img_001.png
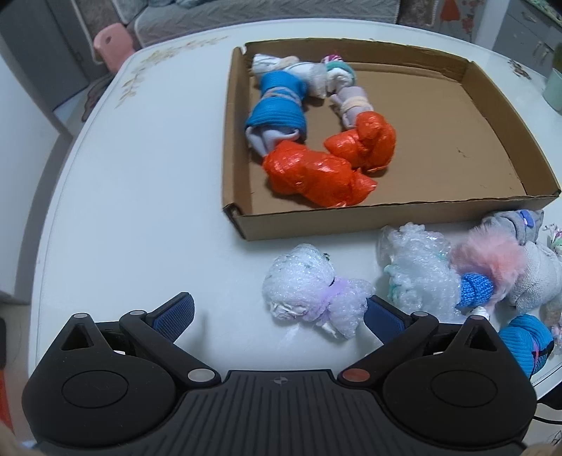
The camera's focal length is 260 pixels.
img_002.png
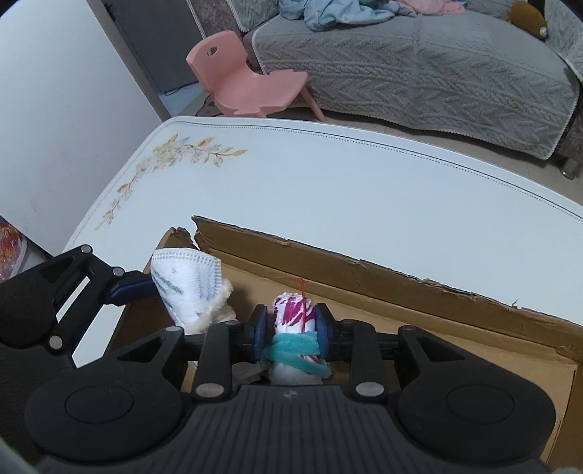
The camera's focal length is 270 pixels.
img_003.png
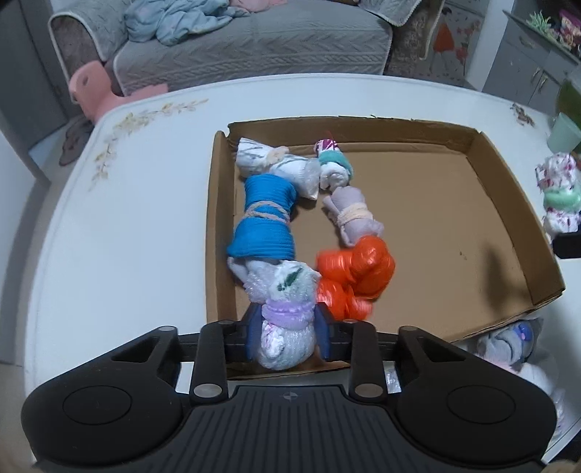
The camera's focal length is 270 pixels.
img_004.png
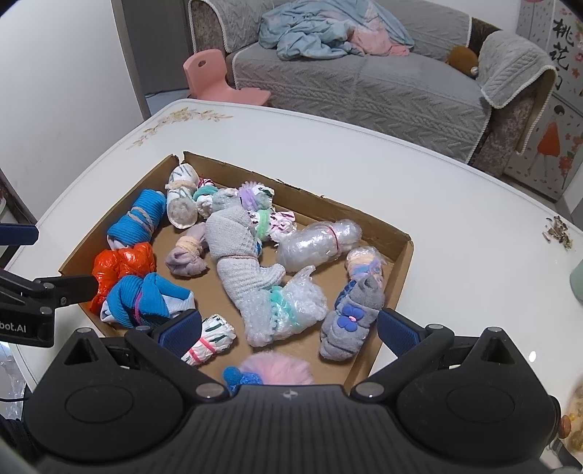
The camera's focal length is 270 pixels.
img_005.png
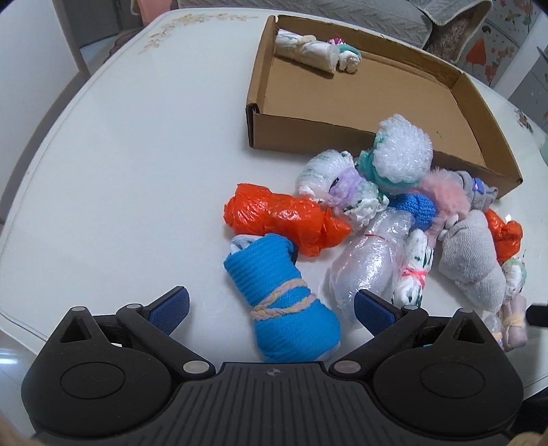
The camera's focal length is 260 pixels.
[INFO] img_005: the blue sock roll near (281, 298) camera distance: 14 cm
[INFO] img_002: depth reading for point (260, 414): 5 cm
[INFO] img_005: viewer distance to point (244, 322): 16 cm
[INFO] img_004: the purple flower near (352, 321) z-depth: 18 cm
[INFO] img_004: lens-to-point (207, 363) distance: 20 cm
